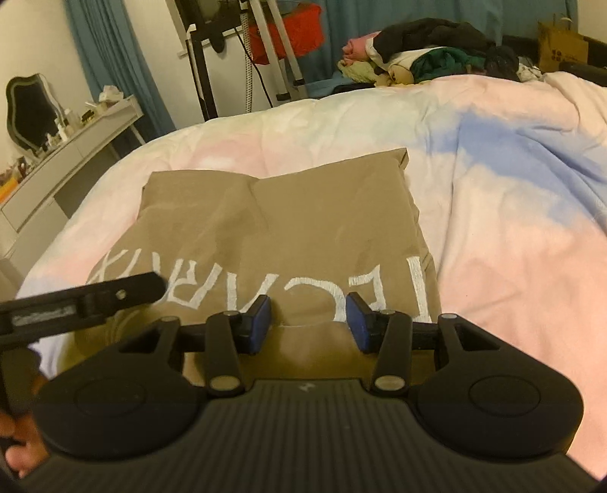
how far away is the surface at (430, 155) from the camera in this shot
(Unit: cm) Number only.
27.2
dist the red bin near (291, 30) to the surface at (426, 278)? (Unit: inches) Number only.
43.0
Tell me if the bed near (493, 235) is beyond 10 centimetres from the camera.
Yes
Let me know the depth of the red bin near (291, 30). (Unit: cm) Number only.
86.6
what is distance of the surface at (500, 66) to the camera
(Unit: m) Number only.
0.720
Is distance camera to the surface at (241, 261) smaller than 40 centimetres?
Yes
